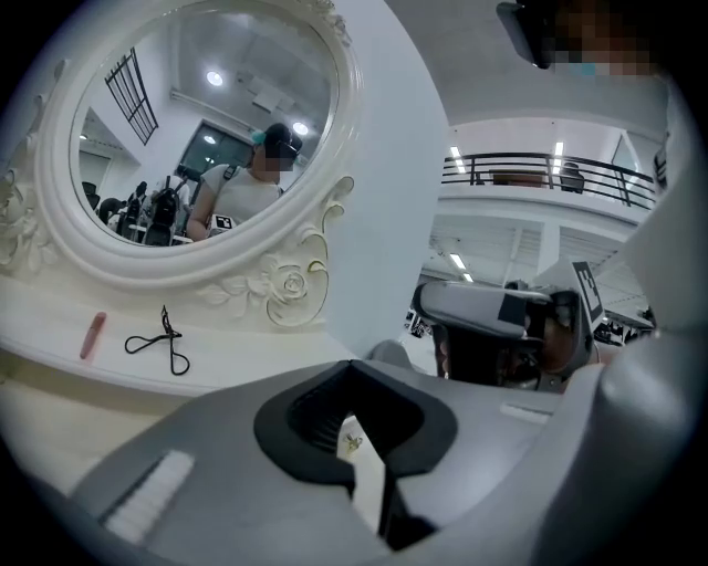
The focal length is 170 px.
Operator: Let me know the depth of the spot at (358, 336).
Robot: Around 19.7 in
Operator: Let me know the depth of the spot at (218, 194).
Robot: Around 7.7 in
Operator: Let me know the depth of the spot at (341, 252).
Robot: Around 14.6 in
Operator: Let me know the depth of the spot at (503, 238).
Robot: Around 94.1 in
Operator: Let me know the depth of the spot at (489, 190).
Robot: Around 76.0 in
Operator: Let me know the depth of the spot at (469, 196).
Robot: Around 84.1 in
